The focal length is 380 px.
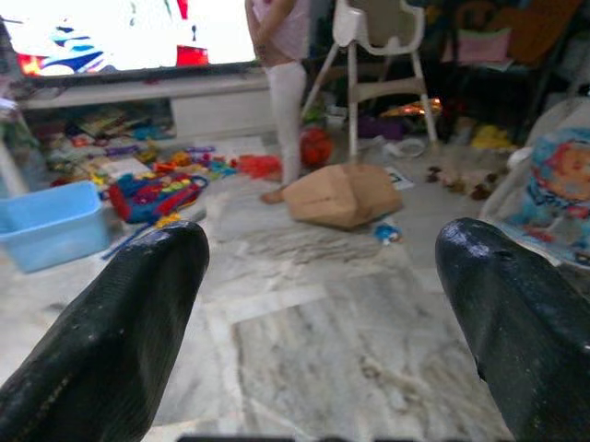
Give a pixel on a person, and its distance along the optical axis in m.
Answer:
(281,73), 1.374 m

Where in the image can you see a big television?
(102, 33)

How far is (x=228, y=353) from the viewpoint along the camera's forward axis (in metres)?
1.031

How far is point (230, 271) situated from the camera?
128.1cm

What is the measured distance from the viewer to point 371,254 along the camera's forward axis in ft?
4.444

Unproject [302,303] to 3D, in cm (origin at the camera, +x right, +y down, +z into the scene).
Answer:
(1.8, 26.1, 117.1)

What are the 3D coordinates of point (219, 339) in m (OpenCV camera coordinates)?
(-0.219, 0.340, 1.066)

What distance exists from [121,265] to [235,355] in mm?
1031

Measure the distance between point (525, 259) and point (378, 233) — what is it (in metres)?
1.394

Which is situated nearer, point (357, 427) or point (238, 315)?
point (357, 427)

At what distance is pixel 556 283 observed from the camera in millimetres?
68

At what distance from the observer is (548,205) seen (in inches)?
53.56

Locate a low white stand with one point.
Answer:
(138, 96)

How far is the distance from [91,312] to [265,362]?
102.1cm

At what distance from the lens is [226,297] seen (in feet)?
3.895

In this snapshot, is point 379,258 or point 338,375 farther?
point 379,258

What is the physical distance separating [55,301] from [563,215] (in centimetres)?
173.7

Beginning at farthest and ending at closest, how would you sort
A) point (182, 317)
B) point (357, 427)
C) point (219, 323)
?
point (219, 323) → point (357, 427) → point (182, 317)

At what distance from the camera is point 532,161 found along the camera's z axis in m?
1.414

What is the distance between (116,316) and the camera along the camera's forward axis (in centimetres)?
6.1
